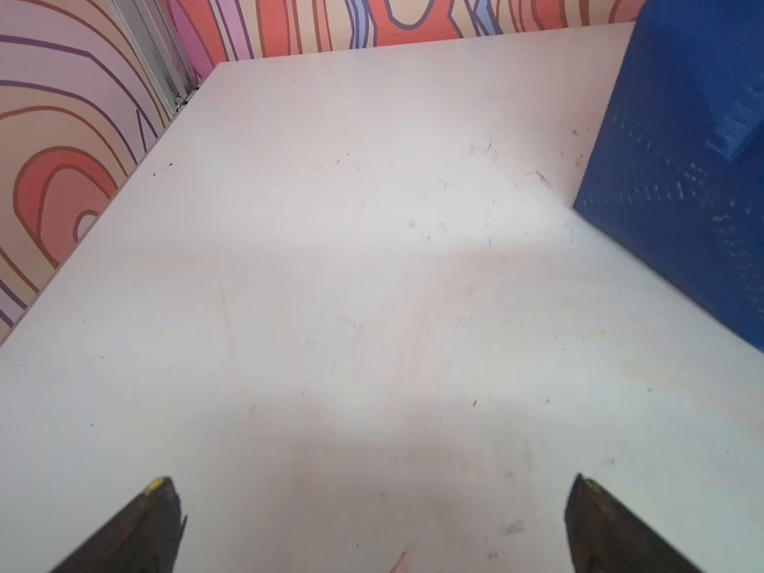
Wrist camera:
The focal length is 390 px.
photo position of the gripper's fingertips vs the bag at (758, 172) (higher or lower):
Lower.
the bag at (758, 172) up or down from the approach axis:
Up.
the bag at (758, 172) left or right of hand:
Right.
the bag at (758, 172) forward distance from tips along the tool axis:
7.4 cm.
